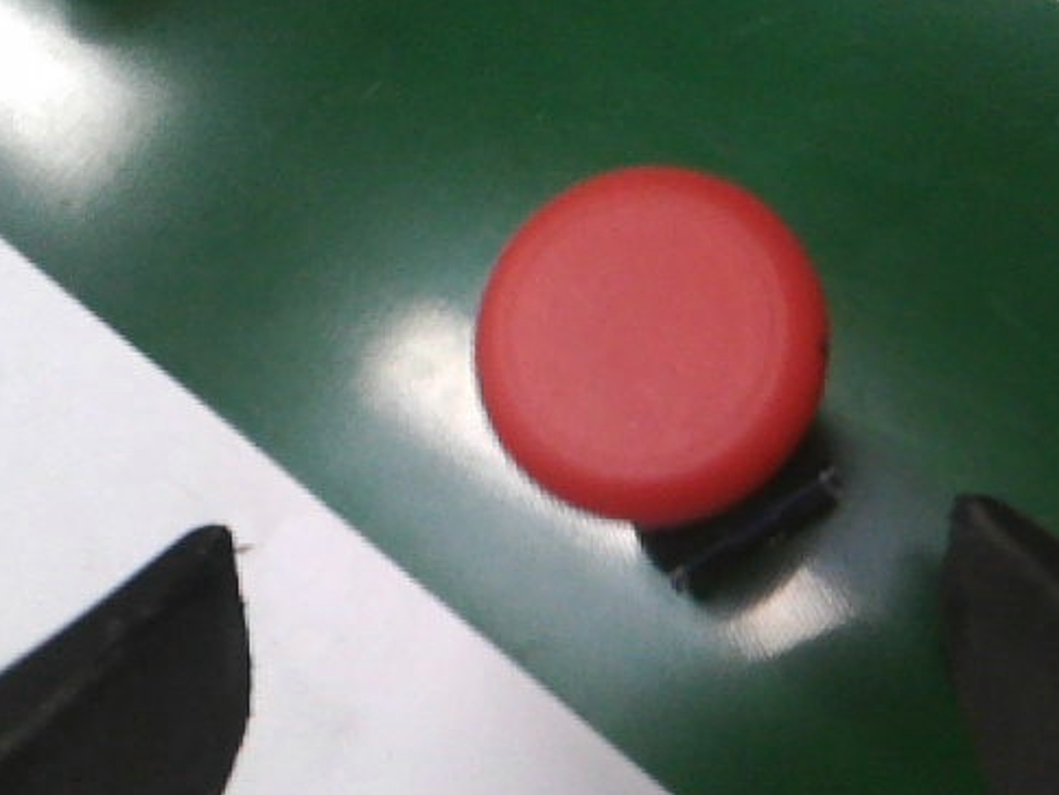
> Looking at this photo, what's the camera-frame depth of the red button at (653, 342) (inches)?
Depth: 4.4 inches.
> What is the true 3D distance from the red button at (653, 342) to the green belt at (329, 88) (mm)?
~129 millimeters
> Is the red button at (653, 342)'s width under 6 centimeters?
yes
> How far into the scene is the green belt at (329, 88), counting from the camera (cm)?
I'd say 21.7 centimeters.
